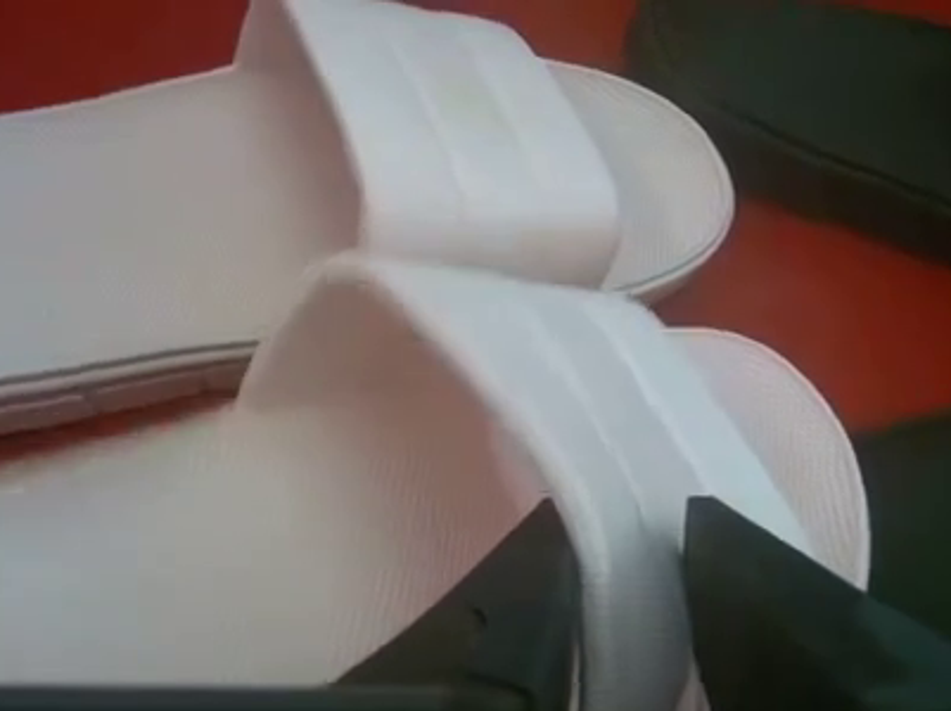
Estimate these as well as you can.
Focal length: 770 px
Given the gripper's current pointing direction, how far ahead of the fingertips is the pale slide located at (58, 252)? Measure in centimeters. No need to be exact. 10cm
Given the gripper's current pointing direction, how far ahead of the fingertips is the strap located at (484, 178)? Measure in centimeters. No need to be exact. 9cm
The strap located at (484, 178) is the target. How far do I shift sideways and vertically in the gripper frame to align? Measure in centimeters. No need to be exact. Left by 3cm, up by 5cm
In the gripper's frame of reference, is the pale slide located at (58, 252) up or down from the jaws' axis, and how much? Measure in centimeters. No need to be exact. Up by 3cm
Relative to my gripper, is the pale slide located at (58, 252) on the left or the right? Left
